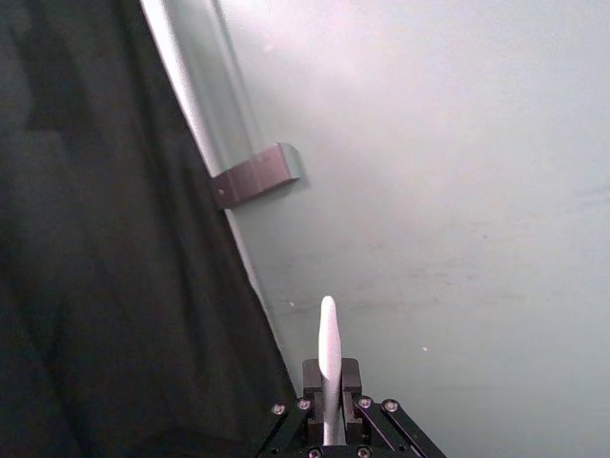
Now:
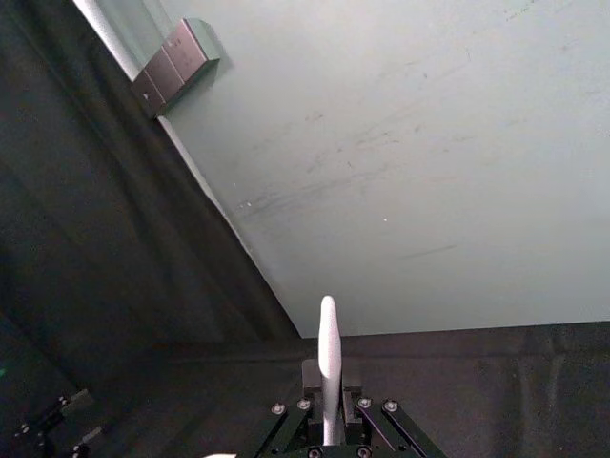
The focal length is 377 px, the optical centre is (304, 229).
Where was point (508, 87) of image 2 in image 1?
[559, 262]
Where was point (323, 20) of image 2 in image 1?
[401, 172]
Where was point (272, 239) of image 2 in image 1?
[306, 341]
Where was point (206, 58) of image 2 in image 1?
[289, 176]
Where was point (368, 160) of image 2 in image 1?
[419, 293]
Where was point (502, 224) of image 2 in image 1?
[540, 379]
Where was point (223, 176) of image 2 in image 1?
[273, 273]
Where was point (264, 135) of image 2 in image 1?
[323, 249]
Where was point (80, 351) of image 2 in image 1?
[101, 423]
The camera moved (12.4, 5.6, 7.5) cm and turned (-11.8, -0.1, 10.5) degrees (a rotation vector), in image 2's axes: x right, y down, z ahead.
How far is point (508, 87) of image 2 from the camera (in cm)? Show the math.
Match in image 1: (559, 262)
Lens distortion: small
Corrected for the turn = (559, 262) rotated by (11.8, 0.1, -10.5) degrees = (559, 136)
Disparity in x = 559 - 508 = 51 px
Pixels from centre = 559 - 304 = 255 px
Depth = (focal length * move right - pixels from centre * move ahead) / disparity = (377 * 12.4 - 255 * 7.5) / 51 = (4674.8 - 1912.5) / 51 = 2762.3 / 51 = 54.2 cm
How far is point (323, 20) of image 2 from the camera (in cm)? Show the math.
Match in image 1: (401, 172)
Lens distortion: small
Corrected for the turn = (401, 172) rotated by (11.8, 0.1, -10.5) degrees = (387, 71)
Disparity in x = 387 - 323 = 64 px
Pixels from centre = 387 - 304 = 83 px
Depth = (focal length * move right - pixels from centre * move ahead) / disparity = (377 * 12.4 - 83 * 7.5) / 64 = (4674.8 - 622.5) / 64 = 4052.3 / 64 = 63.3 cm
